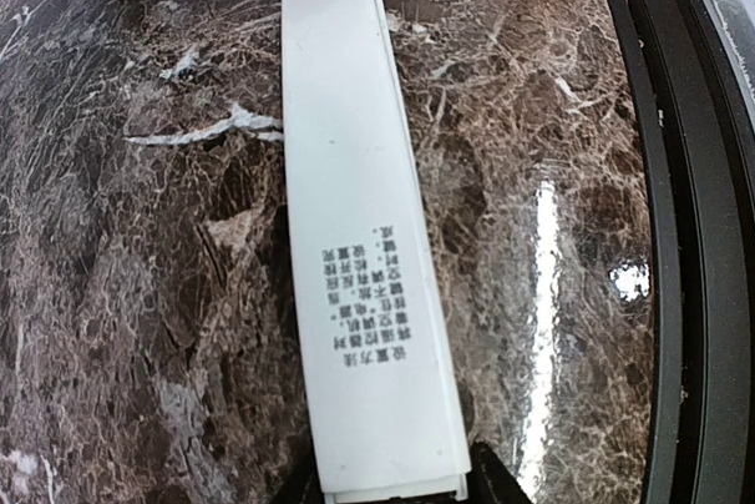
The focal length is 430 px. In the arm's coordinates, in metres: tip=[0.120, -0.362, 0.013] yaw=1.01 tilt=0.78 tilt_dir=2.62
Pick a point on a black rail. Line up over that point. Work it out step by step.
Black rail: at (698, 250)
Where the gripper would land: (398, 464)
Offset right in the picture ~ 0.096 m
Offset up in the picture ~ 0.052 m
Picture right, in the arm's axes = (cos(yaw), sin(yaw)) = (cos(1.01), sin(1.01)) = (0.532, 0.847)
Picture up, in the arm's axes = (-sin(yaw), cos(yaw)) = (-0.847, 0.532)
Move = offset right * picture right + offset up * picture up = 0.096 * (0.532, 0.847) + 0.052 * (-0.847, 0.532) = (0.007, 0.109) m
New position = tip + move = (0.120, -0.362) + (0.007, 0.109) = (0.127, -0.253) m
Distance to move = sqrt(0.007**2 + 0.109**2) = 0.109 m
Lined up already (within 0.02 m)? 0.109 >= 0.02, so no
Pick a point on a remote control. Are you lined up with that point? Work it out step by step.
Remote control: at (368, 250)
Where the gripper would land: (398, 464)
Offset right in the picture ~ -0.005 m
Offset up in the picture ~ 0.047 m
Picture right, in the arm's axes = (cos(yaw), sin(yaw)) = (cos(1.01), sin(1.01)) = (0.532, 0.847)
Picture up, in the arm's axes = (-sin(yaw), cos(yaw)) = (-0.847, 0.532)
Move = offset right * picture right + offset up * picture up = -0.005 * (0.532, 0.847) + 0.047 * (-0.847, 0.532) = (-0.042, 0.021) m
New position = tip + move = (0.120, -0.362) + (-0.042, 0.021) = (0.078, -0.341) m
Distance to move = sqrt((-0.042)**2 + 0.021**2) = 0.047 m
Lined up (within 0.02 m)? 0.047 >= 0.02, so no
